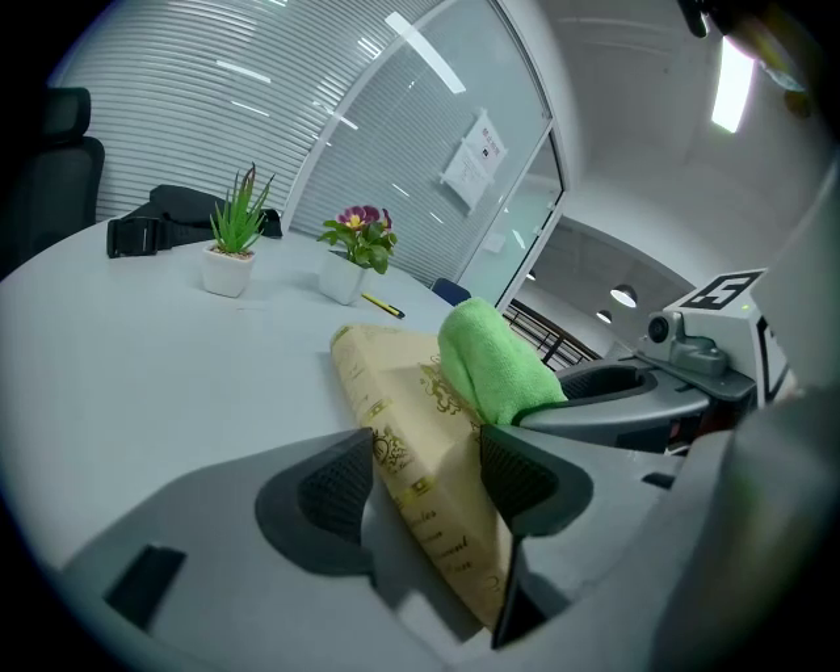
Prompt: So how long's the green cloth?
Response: 66 mm

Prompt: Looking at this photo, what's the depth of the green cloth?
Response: 98 mm

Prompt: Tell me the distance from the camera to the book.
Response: 115 mm

